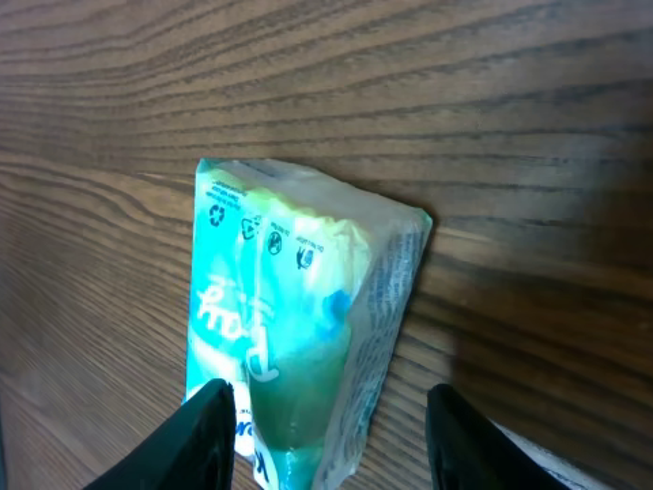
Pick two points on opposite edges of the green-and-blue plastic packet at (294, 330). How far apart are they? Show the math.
True size ~ 4.9 cm
Endpoints: (191, 299), (387, 359)
Size in the image = sqrt((387 - 191)**2 + (359 - 299)**2) = 205 px
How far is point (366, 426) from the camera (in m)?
0.115
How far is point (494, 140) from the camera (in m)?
0.089
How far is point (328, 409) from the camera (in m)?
0.093
